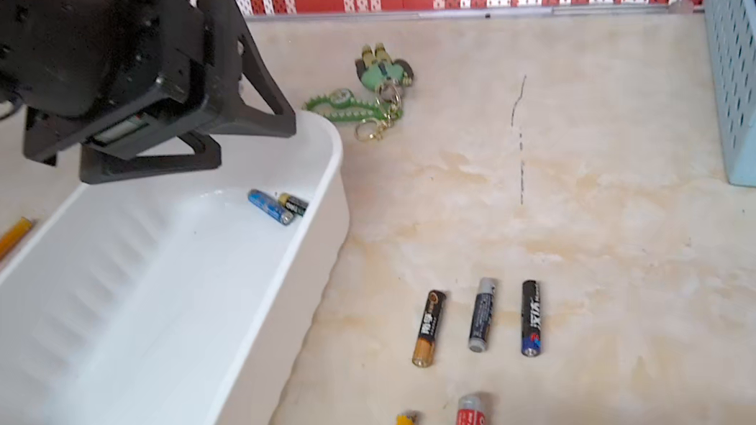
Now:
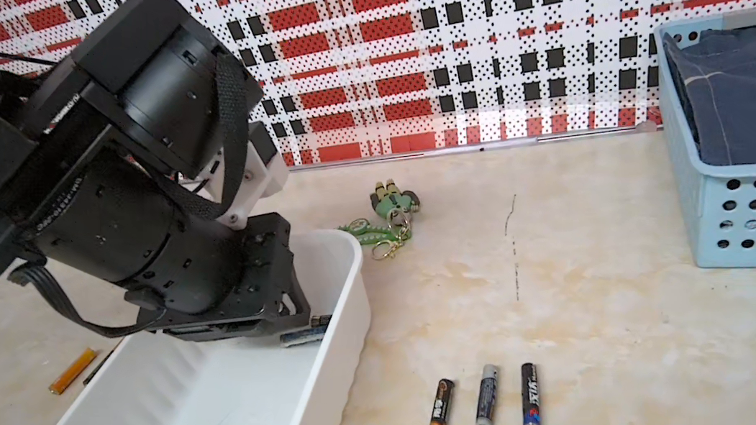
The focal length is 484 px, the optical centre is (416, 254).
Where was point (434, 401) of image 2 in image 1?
[423, 315]
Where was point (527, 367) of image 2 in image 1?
[529, 284]
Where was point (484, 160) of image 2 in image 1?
[490, 30]
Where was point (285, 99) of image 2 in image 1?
out of view
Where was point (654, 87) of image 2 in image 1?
out of view
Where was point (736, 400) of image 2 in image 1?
out of view
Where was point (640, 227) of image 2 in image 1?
[667, 130]
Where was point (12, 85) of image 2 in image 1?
moved
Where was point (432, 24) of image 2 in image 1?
out of view
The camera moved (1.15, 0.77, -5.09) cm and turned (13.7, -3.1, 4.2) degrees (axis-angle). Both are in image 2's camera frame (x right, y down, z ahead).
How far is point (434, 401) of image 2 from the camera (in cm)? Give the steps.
Match in image 1: (423, 315)
Lens distortion: small, but non-square pixels can throw off triangulation
Depth by eye ~ 31.4 cm
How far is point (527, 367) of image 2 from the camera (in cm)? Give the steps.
Match in image 1: (529, 284)
Lens distortion: small, but non-square pixels can throw off triangulation
Depth by eye ~ 31.5 cm
